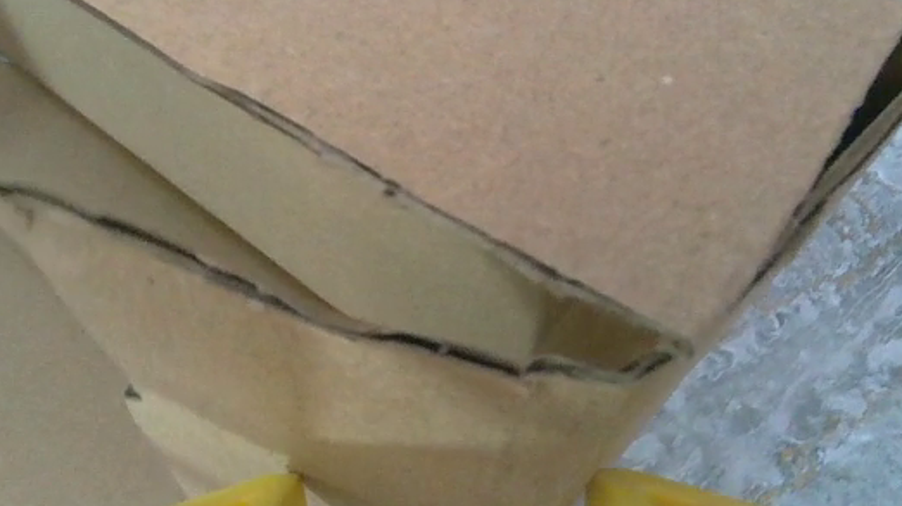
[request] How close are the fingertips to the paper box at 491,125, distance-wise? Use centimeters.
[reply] 6 centimeters
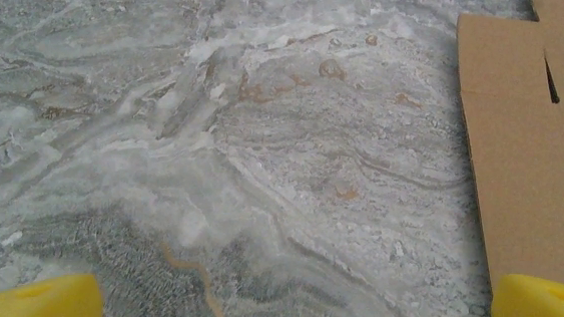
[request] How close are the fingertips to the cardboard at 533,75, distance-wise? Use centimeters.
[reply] 18 centimeters
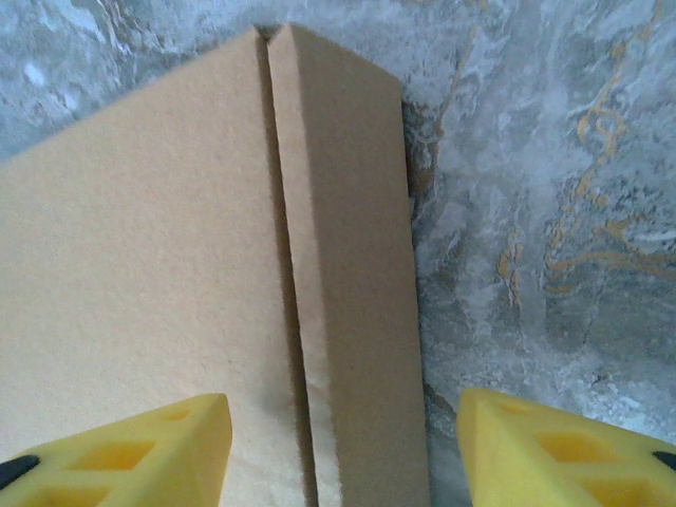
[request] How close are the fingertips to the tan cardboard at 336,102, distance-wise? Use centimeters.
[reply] 7 centimeters
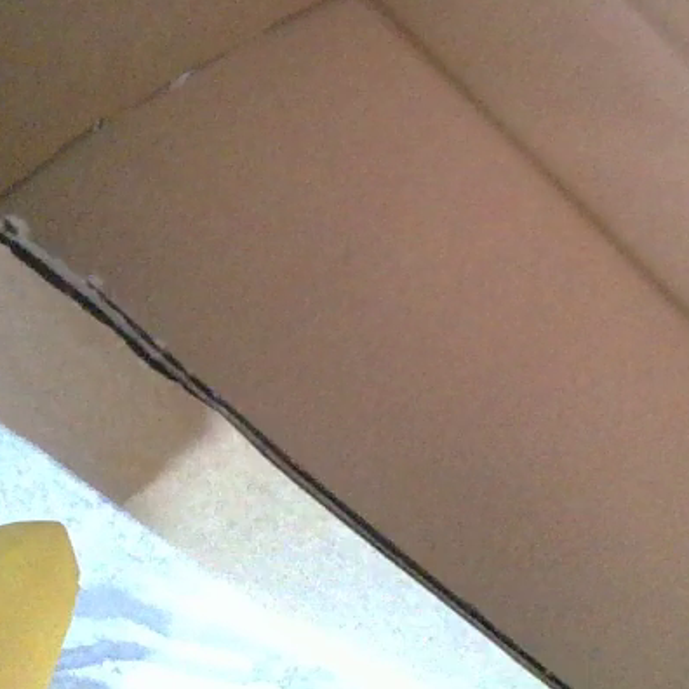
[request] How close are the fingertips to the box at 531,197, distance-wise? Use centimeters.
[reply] 15 centimeters
